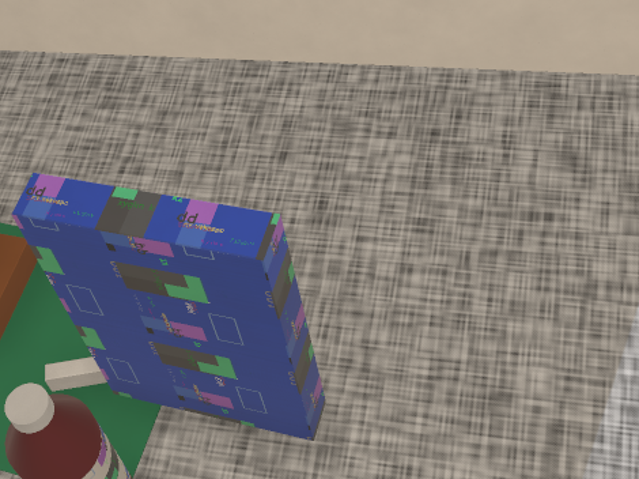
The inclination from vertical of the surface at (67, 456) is 30°.
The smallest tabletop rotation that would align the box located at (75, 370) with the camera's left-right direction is 8°.
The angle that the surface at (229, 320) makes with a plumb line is 0°.
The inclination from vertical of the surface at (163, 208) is 90°.
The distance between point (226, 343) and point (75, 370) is 19.4 centimetres.
